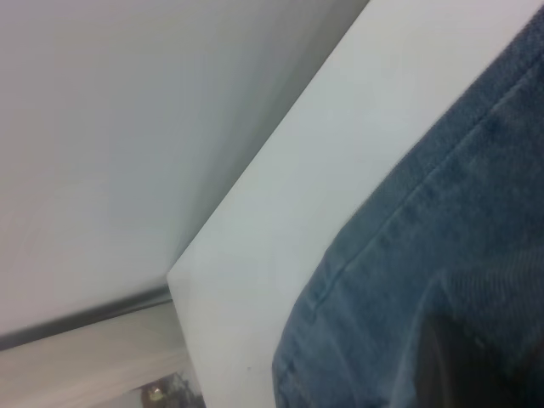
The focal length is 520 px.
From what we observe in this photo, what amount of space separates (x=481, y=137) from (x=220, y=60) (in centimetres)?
17.3

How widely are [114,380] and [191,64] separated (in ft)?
2.443

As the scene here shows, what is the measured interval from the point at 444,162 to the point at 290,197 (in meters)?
0.165

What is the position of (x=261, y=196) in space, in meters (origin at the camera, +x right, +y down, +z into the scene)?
(-0.005, -0.010, 0.453)

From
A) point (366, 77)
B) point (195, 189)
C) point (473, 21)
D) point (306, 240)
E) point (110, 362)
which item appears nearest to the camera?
point (473, 21)

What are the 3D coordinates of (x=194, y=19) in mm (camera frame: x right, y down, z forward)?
(-40, -104, 286)

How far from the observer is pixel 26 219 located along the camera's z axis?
45.8 cm

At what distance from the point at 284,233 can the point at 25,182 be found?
0.203 metres

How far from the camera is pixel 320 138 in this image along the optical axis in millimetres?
347

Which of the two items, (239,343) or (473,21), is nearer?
(473,21)

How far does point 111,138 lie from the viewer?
37.7 cm

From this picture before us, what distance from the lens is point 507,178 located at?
8.81 inches

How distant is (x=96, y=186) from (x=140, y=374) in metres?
0.604

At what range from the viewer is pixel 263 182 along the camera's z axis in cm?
44.3

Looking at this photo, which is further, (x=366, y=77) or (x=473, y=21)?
(x=366, y=77)

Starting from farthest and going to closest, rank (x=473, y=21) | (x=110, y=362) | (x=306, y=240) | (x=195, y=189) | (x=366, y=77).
(x=110, y=362)
(x=195, y=189)
(x=306, y=240)
(x=366, y=77)
(x=473, y=21)

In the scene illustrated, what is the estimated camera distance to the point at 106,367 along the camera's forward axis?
913mm

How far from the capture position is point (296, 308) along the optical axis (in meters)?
0.433

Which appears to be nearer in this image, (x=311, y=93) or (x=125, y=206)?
(x=311, y=93)

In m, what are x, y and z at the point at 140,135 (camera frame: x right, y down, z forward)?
(-0.095, -0.055, 0.389)

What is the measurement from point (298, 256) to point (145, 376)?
66.0cm

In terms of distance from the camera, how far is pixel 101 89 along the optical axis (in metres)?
0.315

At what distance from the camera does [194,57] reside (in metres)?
0.320
